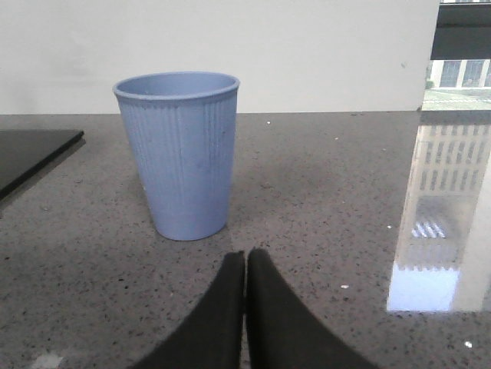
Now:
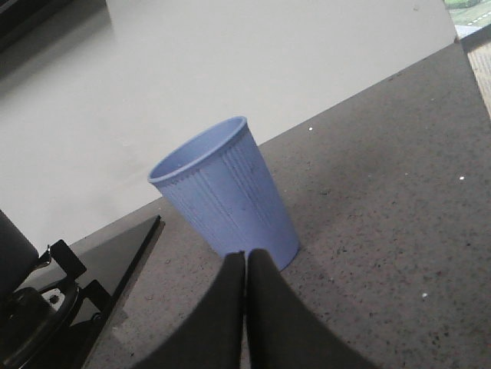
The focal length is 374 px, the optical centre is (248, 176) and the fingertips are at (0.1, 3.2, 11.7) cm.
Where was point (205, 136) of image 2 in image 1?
[186, 77]
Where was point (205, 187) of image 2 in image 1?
[173, 127]
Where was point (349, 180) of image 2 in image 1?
[291, 185]
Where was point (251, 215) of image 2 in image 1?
[202, 175]
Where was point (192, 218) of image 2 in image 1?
[142, 150]
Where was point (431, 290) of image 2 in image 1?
[335, 311]
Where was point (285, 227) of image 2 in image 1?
[224, 201]
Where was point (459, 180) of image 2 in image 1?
[386, 227]
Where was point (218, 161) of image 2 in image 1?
[198, 108]
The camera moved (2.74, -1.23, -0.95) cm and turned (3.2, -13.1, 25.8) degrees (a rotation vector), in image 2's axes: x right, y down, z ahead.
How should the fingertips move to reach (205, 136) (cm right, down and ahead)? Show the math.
Match in image 1: (186, 77)
Lens distortion: small
Corrected for the turn = (186, 77) rotated by (-3.2, 13.1, -25.8) degrees = (238, 117)
Shift in x = 238 - 205 = 33 px
Pixels from centre = 238 - 248 = -10 px
Depth = (focal length × move right - pixels from centre × move ahead) / shift = (374 × 2.74 - (-10) × (-0.95)) / 33 = (1024.76 - 9.5) / 33 = 1015.26 / 33 = 30.8 cm
Right of the camera = (x - centre x) × depth / focal length = (205 - 248) × 30.8 / 374 = -3.5 cm
Down from the camera = (y - centre y) × depth / focal length = (136 - 176) × 30.8 / 374 = -3.3 cm
Offset = (right, down, depth) - fingertips = (-3.5, -3.3, 30.8) - (0.1, 3.2, 11.7) = (-3.6, -6.5, 19.1) cm
Is that point where the fingertips would close? no
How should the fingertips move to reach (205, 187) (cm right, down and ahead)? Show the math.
Match in image 1: (173, 127)
Lens distortion: small
Corrected for the turn = (173, 127) rotated by (-3.2, 13.1, -25.8) degrees = (248, 166)
Shift in x = 248 - 205 = 43 px
Pixels from centre = 248 - 248 = 0 px
Depth = (focal length × move right - pixels from centre × move ahead) / shift = (374 × 2.74 - 0 × (-0.95)) / 43 = (1024.76 - 0) / 43 = 1024.76 / 43 = 23.8 cm
Right of the camera = (x - centre x) × depth / focal length = (205 - 248) × 23.8 / 374 = -2.7 cm
Down from the camera = (y - centre y) × depth / focal length = (187 - 176) × 23.8 / 374 = 0.7 cm
Offset = (right, down, depth) - fingertips = (-2.7, 0.7, 23.8) - (0.1, 3.2, 11.7) = (-2.8, -2.5, 12.1) cm
Is that point where the fingertips would close? no
